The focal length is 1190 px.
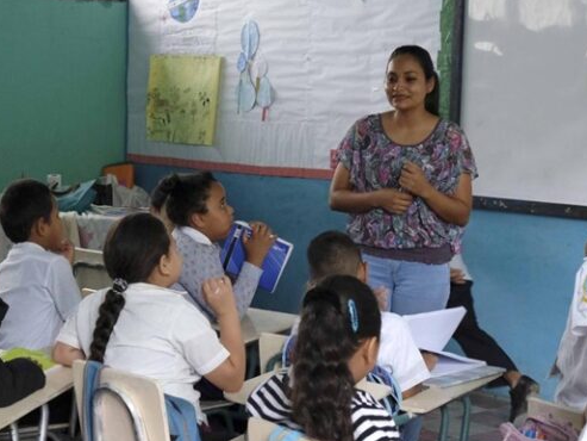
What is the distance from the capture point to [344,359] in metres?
2.34

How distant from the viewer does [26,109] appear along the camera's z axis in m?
6.60

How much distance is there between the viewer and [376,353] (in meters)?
2.45

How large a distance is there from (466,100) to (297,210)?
1.25 metres

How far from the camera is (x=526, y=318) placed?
17.0ft

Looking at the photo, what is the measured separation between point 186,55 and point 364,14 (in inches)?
53.2

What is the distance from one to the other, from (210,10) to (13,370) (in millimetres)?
3972

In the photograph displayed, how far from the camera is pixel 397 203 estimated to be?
381 cm

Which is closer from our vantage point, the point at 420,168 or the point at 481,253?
the point at 420,168

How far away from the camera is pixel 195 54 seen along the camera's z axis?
6.62 metres

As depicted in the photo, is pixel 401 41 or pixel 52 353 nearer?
pixel 52 353

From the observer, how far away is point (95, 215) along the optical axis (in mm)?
6220

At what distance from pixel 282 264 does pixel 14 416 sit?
142 centimetres

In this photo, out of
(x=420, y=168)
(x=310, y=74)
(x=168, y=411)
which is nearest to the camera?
(x=168, y=411)

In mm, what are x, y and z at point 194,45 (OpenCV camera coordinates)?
(-548, -968, 6622)

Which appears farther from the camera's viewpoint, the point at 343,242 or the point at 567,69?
the point at 567,69

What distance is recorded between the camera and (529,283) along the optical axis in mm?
5155

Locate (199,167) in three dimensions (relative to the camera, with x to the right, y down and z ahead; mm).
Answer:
(-525, -296, 6658)

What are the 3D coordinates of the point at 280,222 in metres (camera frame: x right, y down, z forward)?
(-0.07, 0.01, 6.23)

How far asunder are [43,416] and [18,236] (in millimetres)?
936

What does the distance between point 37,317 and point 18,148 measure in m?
3.15

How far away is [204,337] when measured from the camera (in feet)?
9.46

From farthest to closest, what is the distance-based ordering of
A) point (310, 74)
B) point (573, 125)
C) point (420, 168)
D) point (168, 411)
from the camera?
point (310, 74), point (573, 125), point (420, 168), point (168, 411)
